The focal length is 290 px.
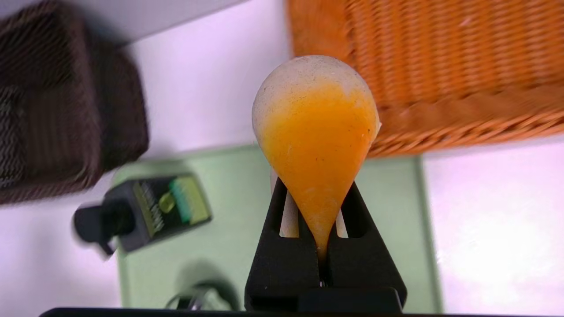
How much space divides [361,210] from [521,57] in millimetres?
258

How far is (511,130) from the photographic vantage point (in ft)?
0.563

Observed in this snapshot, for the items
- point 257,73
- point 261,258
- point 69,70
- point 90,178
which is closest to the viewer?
point 261,258

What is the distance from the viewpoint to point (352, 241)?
75mm

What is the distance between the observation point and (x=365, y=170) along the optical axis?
0.944 ft

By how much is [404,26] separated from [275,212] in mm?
261

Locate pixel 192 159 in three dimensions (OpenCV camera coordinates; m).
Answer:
(-0.114, -0.001, 0.357)

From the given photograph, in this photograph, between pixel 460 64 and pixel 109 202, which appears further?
pixel 460 64

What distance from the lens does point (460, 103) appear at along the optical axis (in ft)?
0.777

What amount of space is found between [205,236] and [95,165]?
14.4 cm

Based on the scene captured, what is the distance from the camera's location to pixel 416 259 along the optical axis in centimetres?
27.1

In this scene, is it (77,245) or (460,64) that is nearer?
(460,64)

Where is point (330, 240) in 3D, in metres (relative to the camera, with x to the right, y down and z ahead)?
(0.012, 0.021, 0.076)

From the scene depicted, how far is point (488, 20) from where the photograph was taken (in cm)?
24.9

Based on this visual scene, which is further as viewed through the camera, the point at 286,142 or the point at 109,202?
the point at 109,202

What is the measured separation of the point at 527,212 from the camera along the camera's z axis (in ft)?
0.797

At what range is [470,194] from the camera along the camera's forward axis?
257 mm

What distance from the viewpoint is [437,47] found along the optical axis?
0.261 metres

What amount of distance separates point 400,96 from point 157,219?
0.254m

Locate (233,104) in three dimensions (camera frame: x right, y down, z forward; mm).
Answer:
(-61, -67, 341)

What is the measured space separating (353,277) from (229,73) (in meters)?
0.316

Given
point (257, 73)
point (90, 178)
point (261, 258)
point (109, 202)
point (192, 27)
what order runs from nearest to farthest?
point (261, 258)
point (109, 202)
point (90, 178)
point (257, 73)
point (192, 27)
